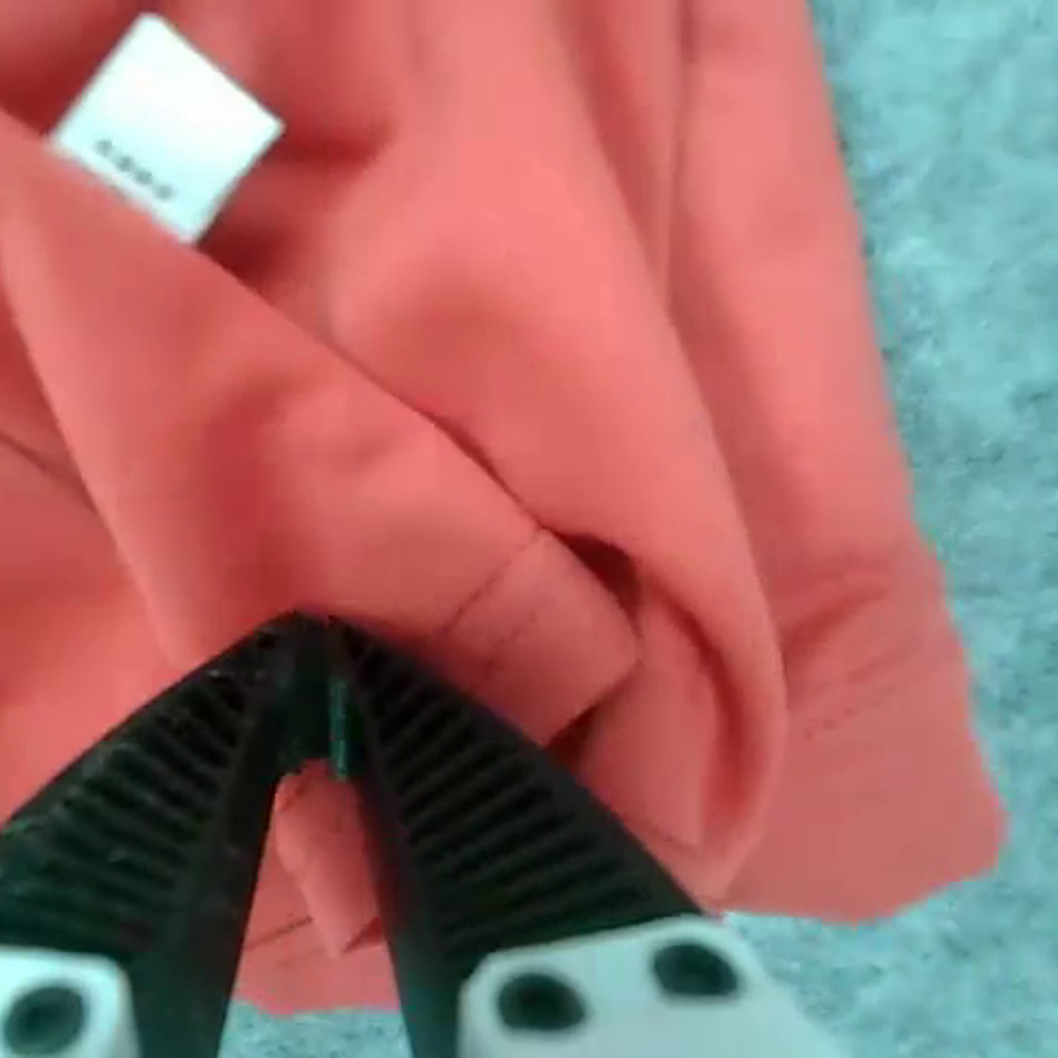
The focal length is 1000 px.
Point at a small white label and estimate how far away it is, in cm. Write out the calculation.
Position in the image: (164, 128)
Opposite edges: (121, 190), (216, 66)
Size in pixels = √((216 − 121)² + (190 − 66)²) = 156 px
Actual size ≈ 1.7 cm
Depth = focal length × actual size ÷ size in pixels = 1000 × 1.7 ÷ 156 = 10.9 cm
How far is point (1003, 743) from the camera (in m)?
0.159
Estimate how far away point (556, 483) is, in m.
0.121
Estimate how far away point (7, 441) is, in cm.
13.3
